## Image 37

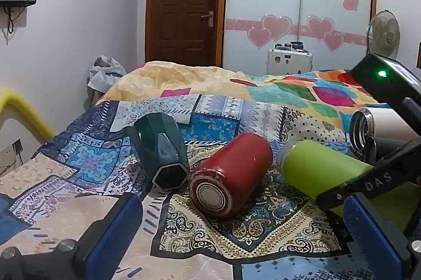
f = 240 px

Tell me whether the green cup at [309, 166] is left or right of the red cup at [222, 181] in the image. right
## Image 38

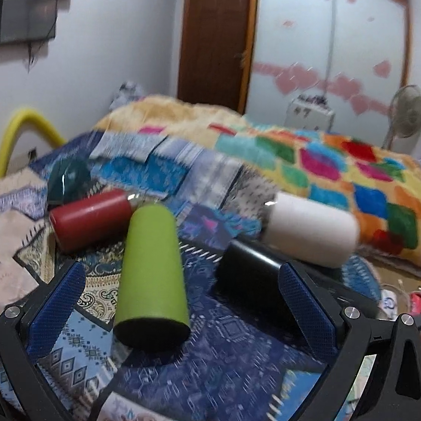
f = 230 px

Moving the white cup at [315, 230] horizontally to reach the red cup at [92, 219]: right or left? left
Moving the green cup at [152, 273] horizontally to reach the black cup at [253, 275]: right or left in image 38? right
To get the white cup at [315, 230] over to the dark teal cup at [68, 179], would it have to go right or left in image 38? left
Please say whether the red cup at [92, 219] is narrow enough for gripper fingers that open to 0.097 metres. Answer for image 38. yes
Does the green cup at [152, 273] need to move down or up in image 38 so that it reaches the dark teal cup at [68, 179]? up
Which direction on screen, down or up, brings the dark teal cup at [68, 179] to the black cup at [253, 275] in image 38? down
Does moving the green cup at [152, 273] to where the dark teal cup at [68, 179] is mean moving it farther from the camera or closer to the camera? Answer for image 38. farther
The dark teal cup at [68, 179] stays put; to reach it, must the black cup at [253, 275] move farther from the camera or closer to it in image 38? farther
